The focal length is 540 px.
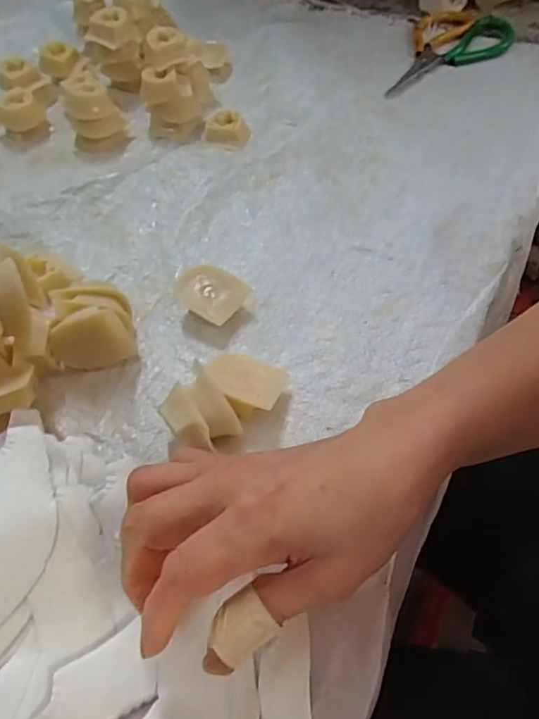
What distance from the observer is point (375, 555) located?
0.652 ft

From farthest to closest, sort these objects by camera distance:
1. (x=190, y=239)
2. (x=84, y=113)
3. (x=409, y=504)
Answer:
(x=84, y=113) > (x=190, y=239) > (x=409, y=504)

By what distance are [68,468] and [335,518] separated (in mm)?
144

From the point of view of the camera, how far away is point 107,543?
0.832 feet

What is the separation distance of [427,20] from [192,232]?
428 millimetres

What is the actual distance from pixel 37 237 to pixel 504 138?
0.409 meters

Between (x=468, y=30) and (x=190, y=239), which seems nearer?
(x=190, y=239)

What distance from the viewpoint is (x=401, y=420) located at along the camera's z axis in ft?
0.760

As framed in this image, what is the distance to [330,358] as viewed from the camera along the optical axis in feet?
1.150

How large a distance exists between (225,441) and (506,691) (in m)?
0.282

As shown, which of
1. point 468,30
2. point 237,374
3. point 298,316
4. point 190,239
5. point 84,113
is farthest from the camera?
point 468,30

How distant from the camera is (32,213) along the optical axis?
0.440 meters

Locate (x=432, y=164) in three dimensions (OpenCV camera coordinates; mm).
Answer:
(140, -166, 468)

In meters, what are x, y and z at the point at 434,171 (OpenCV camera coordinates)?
(0.140, -0.159, 0.463)

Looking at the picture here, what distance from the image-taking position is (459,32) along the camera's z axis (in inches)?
24.30

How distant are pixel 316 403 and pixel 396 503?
134 millimetres

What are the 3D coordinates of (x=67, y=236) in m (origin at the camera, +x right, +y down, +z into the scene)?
(-0.156, -0.094, 0.431)

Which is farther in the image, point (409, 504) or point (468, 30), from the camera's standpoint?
point (468, 30)

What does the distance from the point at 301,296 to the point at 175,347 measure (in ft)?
0.312

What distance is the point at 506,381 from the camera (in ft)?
0.770

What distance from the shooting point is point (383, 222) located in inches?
16.80

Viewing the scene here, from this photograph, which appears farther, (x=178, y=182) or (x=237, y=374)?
(x=178, y=182)

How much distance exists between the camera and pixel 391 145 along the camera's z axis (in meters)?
0.490
